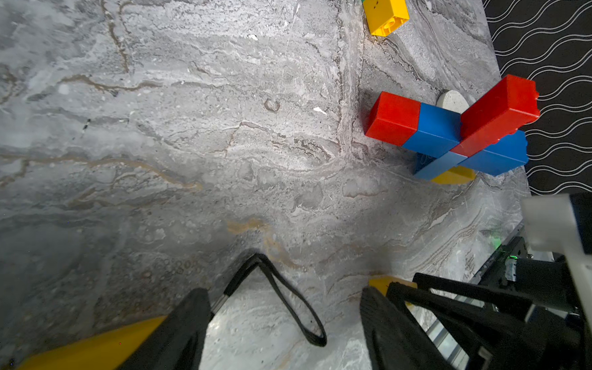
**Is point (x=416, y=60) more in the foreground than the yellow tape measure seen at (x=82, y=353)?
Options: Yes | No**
No

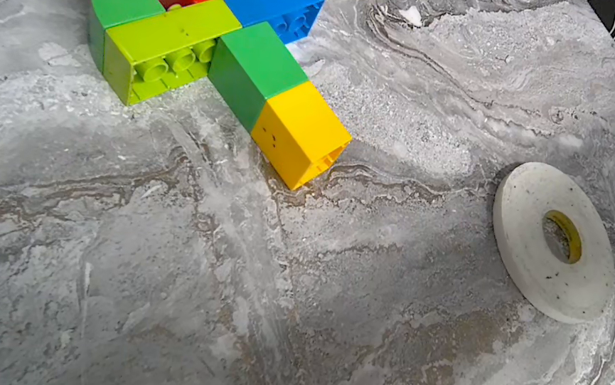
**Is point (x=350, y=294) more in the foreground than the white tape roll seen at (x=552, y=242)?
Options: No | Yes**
Yes

